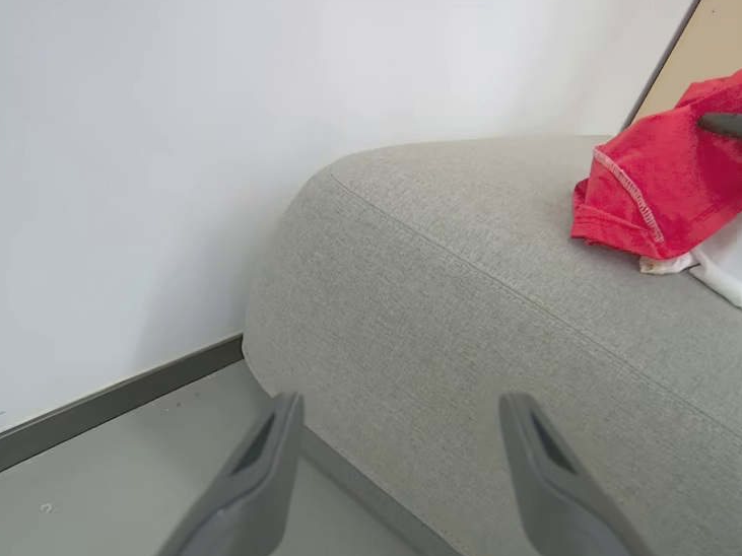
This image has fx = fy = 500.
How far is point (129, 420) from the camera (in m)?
0.533
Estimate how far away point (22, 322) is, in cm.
38.8
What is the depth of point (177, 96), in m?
0.378
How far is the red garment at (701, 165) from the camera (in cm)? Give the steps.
Actual span ≈ 9.4 cm
Endpoints: (665, 110), (735, 217)
Span in pixels = √((735 − 665)² + (217 − 110)²) = 128 px
Depth = focal length × actual span ÷ span in pixels = 500 × 9.4 ÷ 128 = 36.7 cm
